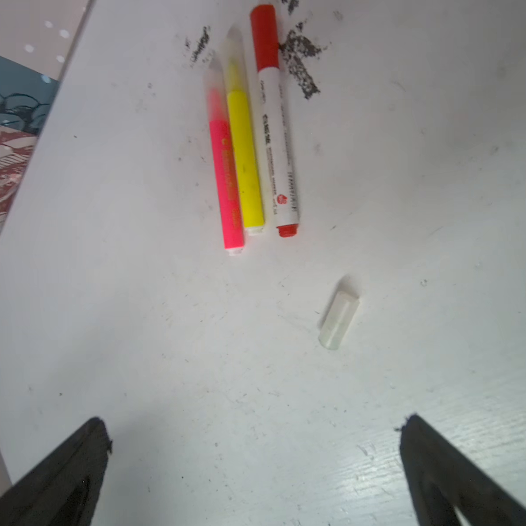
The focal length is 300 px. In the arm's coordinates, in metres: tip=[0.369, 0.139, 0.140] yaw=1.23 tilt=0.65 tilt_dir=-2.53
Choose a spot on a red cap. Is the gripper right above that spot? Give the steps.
Red cap: pixel (263, 17)
Going straight down, the gripper lands at: (354, 323)
Error right in the image ≈ -0.063 m
Error up in the image ≈ 0.191 m
Image right, in the arm's axes = (cos(yaw), sin(yaw)) = (cos(1.23), sin(1.23)) = (0.334, 0.942)
Image up, in the arm's axes = (-sin(yaw), cos(yaw)) = (-0.942, 0.334)
Move = error right × image right + error up × image up = -0.063 × (0.334, 0.942) + 0.191 × (-0.942, 0.334) = (-0.201, 0.004) m
Goal = tip + move = (0.369, 0.139) + (-0.201, 0.004) = (0.168, 0.143) m
Distance to move = √((-0.201)² + 0.004²) = 0.201 m
Lined up (within 0.02 m)? 0.201 ≥ 0.02, so no
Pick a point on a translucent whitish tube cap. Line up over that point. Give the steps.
Translucent whitish tube cap: pixel (346, 303)
Going straight down, the gripper lands at: (354, 323)
Error right in the image ≈ -0.004 m
Error up in the image ≈ 0.014 m
Image right, in the arm's axes = (cos(yaw), sin(yaw)) = (cos(1.23), sin(1.23)) = (0.334, 0.942)
Image up, in the arm's axes = (-sin(yaw), cos(yaw)) = (-0.942, 0.334)
Move = error right × image right + error up × image up = -0.004 × (0.334, 0.942) + 0.014 × (-0.942, 0.334) = (-0.015, 0.001) m
Goal = tip + move = (0.369, 0.139) + (-0.015, 0.001) = (0.354, 0.140) m
Distance to move = √((-0.015)² + 0.001²) = 0.015 m
Already lined up (within 0.02 m)? 0.015 < 0.02, so yes
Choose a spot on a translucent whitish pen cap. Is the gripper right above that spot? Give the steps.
Translucent whitish pen cap: pixel (213, 78)
Going straight down, the gripper lands at: (354, 323)
Error right in the image ≈ -0.116 m
Error up in the image ≈ 0.171 m
Image right, in the arm's axes = (cos(yaw), sin(yaw)) = (cos(1.23), sin(1.23)) = (0.334, 0.942)
Image up, in the arm's axes = (-sin(yaw), cos(yaw)) = (-0.942, 0.334)
Move = error right × image right + error up × image up = -0.116 × (0.334, 0.942) + 0.171 × (-0.942, 0.334) = (-0.200, -0.052) m
Goal = tip + move = (0.369, 0.139) + (-0.200, -0.052) = (0.169, 0.087) m
Distance to move = √((-0.200)² + (-0.052)²) = 0.207 m
Lined up (within 0.02 m)? 0.207 ≥ 0.02, so no
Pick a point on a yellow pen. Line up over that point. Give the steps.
Yellow pen: pixel (234, 48)
Going straight down, the gripper lands at: (354, 323)
Error right in the image ≈ -0.096 m
Error up in the image ≈ 0.187 m
Image right, in the arm's axes = (cos(yaw), sin(yaw)) = (cos(1.23), sin(1.23)) = (0.334, 0.942)
Image up, in the arm's axes = (-sin(yaw), cos(yaw)) = (-0.942, 0.334)
Move = error right × image right + error up × image up = -0.096 × (0.334, 0.942) + 0.187 × (-0.942, 0.334) = (-0.208, -0.028) m
Goal = tip + move = (0.369, 0.139) + (-0.208, -0.028) = (0.161, 0.111) m
Distance to move = √((-0.208)² + (-0.028)²) = 0.210 m
Already lined up (within 0.02 m)? 0.210 ≥ 0.02, so no
